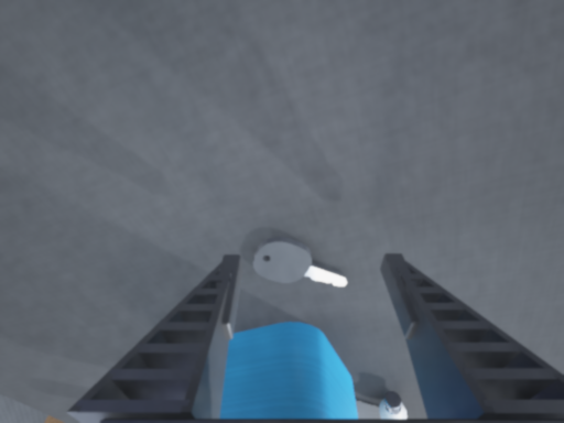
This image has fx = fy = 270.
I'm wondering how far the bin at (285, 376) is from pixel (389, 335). around 7.1 centimetres
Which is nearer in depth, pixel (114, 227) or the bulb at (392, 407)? pixel (114, 227)
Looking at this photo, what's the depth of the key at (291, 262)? around 12.8 centimetres
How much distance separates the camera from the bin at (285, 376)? around 13.9 centimetres
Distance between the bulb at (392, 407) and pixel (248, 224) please around 18.2 centimetres
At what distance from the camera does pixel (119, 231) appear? around 12.5 centimetres
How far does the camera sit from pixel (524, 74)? around 8.2 centimetres
